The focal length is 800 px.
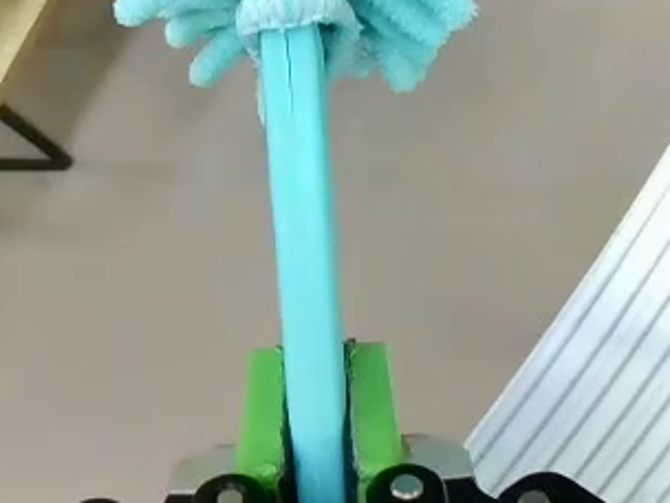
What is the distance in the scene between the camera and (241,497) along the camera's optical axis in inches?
4.31

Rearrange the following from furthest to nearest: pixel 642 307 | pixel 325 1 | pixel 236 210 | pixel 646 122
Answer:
1. pixel 642 307
2. pixel 236 210
3. pixel 646 122
4. pixel 325 1

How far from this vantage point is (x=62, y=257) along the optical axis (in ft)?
2.151

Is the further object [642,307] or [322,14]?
[642,307]

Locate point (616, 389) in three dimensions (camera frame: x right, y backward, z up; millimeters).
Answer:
(268, -729, -135)

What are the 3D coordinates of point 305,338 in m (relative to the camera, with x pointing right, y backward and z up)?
(-0.004, -0.122, -0.013)

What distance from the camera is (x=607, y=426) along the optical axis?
0.733m

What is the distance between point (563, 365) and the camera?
0.736 meters

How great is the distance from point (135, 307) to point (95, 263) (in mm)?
51

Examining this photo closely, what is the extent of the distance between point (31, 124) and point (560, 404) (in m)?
0.548

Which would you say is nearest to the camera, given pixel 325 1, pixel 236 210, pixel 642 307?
pixel 325 1

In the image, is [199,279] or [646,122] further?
[199,279]

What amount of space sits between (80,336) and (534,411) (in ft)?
1.388

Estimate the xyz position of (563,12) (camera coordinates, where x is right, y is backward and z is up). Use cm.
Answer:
(17.5, -57.1, 17.6)

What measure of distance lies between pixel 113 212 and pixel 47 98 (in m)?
0.117

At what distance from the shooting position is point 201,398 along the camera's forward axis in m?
0.648

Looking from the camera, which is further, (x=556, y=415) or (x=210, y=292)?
(x=556, y=415)

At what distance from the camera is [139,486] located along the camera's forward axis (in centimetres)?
66.5

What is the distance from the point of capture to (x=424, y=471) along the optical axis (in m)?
0.113

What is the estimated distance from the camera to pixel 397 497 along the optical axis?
109 millimetres

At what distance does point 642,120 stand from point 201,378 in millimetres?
402

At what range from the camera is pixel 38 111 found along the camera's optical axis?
648 millimetres

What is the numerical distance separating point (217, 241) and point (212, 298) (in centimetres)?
4.7
